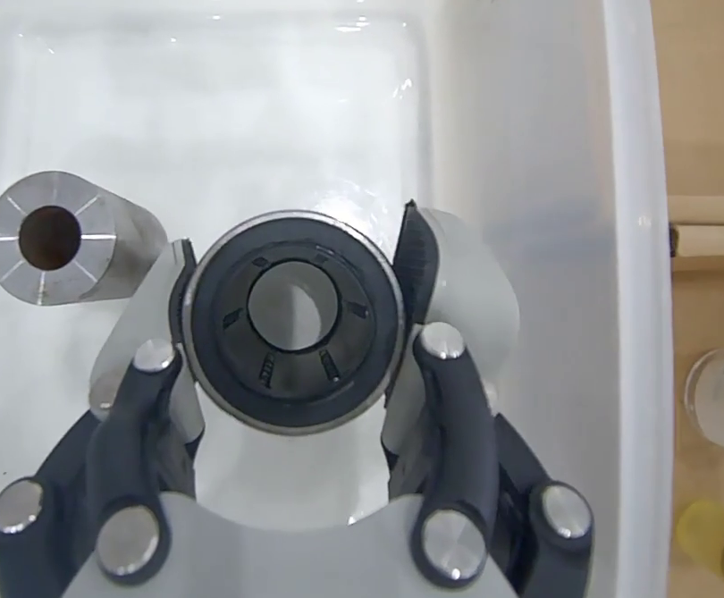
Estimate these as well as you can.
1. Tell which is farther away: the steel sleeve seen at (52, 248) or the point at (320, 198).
The point at (320, 198).
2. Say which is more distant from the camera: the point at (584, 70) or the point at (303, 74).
The point at (303, 74).
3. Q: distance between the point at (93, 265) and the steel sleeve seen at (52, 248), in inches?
0.7 inches.
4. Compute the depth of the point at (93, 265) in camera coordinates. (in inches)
4.3 inches.
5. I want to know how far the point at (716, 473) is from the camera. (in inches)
7.4 inches.
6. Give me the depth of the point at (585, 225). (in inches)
3.4 inches.
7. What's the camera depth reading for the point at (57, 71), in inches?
6.0 inches.
